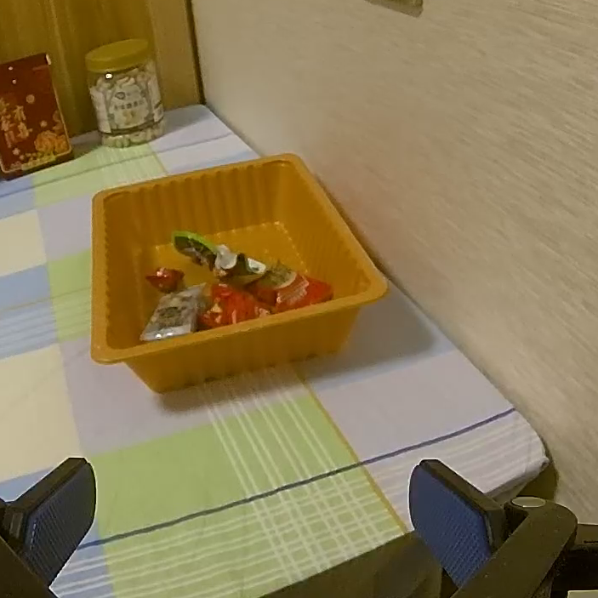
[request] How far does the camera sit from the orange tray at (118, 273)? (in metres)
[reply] Somewhere near 0.542 metres.
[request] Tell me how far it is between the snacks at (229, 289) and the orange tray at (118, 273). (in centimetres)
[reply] Close to 9.7 centimetres.
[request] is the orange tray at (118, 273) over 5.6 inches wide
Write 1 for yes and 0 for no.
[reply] 1
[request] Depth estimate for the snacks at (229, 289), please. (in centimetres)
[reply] Roughly 54.0 centimetres.
